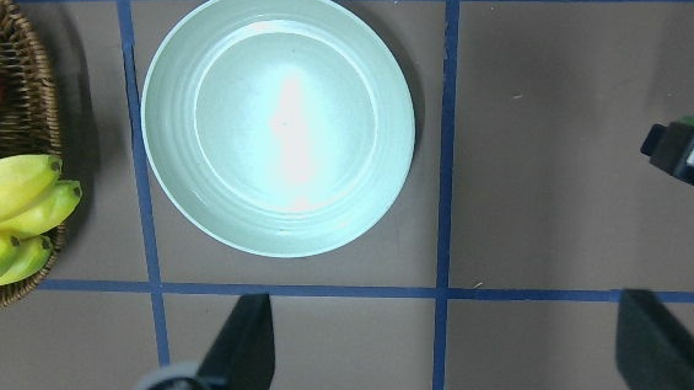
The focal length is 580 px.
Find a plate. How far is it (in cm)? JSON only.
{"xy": [279, 119], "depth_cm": 43.1}
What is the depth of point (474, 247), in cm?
46.3
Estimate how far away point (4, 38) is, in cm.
41.1
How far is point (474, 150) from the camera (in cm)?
44.0
